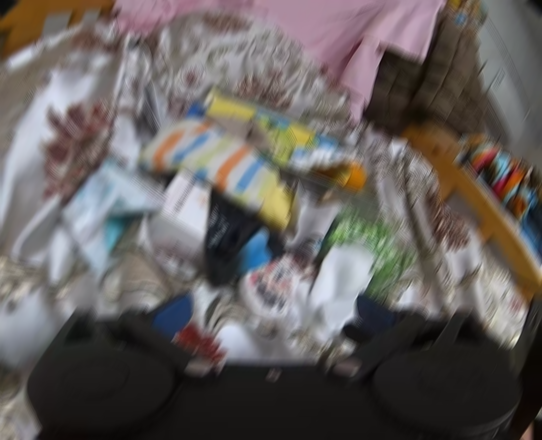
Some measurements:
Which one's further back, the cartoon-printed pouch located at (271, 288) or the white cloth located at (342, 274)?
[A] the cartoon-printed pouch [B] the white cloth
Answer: B
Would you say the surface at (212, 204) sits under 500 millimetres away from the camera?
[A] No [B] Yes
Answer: B
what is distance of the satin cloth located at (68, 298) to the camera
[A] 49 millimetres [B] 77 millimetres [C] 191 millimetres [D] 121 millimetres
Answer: D
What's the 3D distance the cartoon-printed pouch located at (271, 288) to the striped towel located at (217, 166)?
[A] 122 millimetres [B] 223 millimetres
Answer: A
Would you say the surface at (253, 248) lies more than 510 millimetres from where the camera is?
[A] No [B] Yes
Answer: A
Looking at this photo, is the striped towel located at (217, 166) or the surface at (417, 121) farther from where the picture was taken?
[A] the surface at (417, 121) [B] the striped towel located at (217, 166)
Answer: A
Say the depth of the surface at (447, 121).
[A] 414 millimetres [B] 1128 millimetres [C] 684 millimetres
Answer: C
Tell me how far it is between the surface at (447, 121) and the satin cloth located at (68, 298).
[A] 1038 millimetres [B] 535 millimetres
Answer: A
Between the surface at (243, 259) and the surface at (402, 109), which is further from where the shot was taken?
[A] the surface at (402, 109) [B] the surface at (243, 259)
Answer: A
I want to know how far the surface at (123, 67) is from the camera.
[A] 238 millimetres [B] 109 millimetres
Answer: A
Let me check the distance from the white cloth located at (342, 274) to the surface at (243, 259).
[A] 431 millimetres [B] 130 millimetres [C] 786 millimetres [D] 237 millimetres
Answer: B
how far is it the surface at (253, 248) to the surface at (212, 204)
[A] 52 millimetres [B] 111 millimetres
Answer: A
